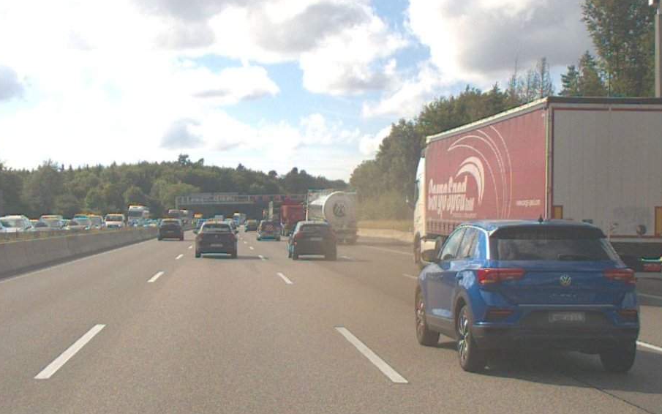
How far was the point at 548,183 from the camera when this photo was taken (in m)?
24.3

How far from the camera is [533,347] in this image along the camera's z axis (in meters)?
10.7

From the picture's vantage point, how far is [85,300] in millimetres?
22178

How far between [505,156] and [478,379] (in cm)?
1703

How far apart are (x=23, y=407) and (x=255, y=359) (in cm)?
394

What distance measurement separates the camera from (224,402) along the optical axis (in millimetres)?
10009

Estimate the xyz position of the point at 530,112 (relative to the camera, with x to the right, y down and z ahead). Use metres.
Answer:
(4.25, -1.92, 25.60)

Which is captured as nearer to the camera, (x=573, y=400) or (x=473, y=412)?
(x=473, y=412)

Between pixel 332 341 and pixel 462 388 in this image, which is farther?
pixel 332 341

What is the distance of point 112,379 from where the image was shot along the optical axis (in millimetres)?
11193

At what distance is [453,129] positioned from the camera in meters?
33.7

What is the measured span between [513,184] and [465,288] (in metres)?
14.9

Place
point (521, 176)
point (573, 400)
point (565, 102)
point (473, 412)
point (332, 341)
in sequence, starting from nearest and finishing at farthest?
1. point (473, 412)
2. point (573, 400)
3. point (332, 341)
4. point (565, 102)
5. point (521, 176)

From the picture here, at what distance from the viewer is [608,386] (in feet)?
36.8

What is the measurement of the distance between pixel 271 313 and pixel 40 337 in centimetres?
526

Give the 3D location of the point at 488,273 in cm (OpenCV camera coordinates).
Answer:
(154, 63, 1175)

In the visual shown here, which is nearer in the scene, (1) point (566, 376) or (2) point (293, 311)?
(1) point (566, 376)

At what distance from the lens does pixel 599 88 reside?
23.2m

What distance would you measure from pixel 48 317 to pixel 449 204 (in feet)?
59.0

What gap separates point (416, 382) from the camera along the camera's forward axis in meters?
11.4

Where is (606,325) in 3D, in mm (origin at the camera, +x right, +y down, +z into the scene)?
(2446, 1006, 10691)

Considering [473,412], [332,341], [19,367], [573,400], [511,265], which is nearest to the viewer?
[473,412]

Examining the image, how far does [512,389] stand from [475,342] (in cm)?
133
